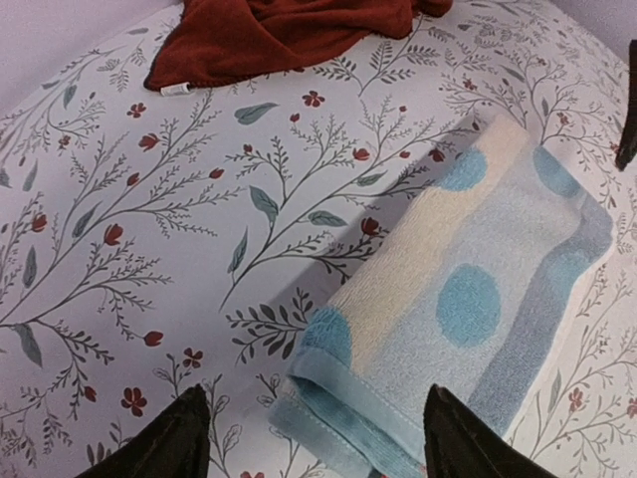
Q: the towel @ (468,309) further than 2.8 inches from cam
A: Yes
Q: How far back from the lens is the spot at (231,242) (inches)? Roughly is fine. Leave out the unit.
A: 8
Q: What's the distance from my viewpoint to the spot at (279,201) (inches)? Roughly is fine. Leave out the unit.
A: 8
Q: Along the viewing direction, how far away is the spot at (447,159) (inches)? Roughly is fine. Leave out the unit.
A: 9
